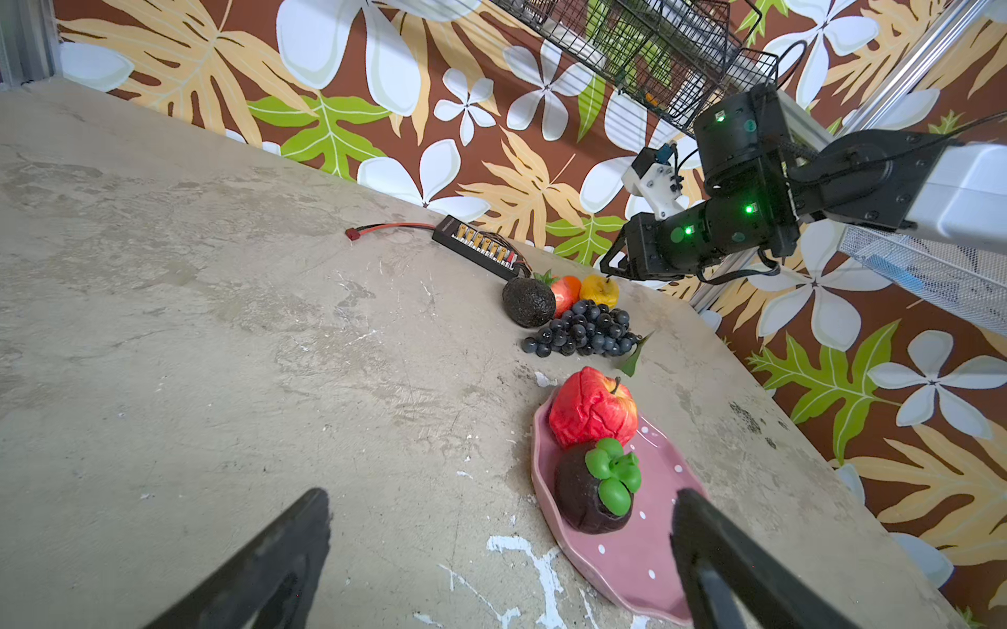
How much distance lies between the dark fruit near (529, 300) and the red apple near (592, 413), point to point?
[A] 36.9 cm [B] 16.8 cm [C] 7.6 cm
B
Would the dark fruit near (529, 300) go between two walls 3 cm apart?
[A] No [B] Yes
A
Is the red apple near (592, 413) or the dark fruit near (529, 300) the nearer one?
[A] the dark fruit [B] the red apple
B
